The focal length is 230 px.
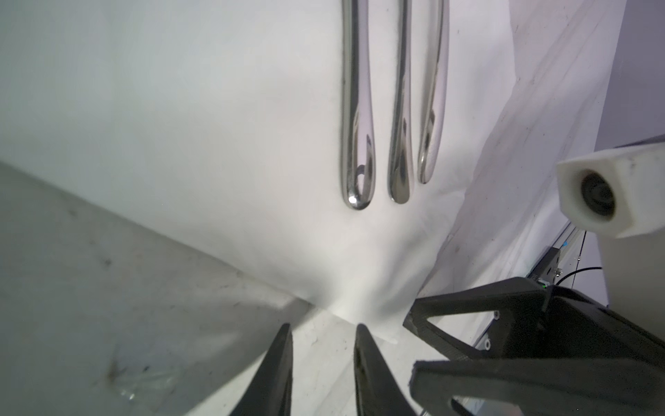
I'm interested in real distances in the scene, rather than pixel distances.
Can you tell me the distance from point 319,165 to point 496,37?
14.8cm

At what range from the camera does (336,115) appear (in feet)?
0.300

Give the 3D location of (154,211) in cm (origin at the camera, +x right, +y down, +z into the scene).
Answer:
(-4.9, 0.2, 6.6)

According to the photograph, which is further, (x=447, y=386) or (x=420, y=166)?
(x=420, y=166)

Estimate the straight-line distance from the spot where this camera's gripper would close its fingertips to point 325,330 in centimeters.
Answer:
2.3

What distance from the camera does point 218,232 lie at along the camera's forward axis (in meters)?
0.077

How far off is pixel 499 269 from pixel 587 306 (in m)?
0.126

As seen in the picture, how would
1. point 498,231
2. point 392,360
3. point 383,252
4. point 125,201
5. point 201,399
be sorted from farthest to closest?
point 498,231
point 392,360
point 383,252
point 201,399
point 125,201

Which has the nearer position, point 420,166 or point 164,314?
point 164,314

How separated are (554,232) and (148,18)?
1.579 ft

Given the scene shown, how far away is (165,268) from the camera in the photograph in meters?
0.071

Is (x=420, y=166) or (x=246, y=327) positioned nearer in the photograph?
(x=246, y=327)

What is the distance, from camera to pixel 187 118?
0.064m

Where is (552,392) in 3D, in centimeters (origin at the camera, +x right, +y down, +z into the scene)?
(7.8, 6.0, 8.1)

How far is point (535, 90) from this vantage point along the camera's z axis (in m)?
0.202

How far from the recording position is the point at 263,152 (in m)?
0.078

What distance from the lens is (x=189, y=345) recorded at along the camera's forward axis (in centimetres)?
8.0

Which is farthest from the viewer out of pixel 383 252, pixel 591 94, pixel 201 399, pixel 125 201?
pixel 591 94

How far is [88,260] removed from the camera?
6.1 centimetres

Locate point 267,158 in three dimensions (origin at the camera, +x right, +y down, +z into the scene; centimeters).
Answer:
(-2.0, -1.5, 7.9)

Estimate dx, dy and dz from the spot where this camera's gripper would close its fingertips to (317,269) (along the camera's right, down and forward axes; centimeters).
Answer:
(-0.4, -2.4, 1.0)

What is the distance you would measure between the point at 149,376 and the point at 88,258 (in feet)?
0.136

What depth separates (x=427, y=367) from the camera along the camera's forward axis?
0.100 m

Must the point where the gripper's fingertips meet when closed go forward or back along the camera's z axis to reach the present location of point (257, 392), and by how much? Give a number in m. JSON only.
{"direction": "back", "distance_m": 0.032}

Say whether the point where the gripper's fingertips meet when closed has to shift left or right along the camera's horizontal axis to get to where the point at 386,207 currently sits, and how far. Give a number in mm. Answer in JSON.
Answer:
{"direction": "right", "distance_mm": 31}

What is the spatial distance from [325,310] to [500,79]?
180mm

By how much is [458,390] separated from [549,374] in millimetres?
32
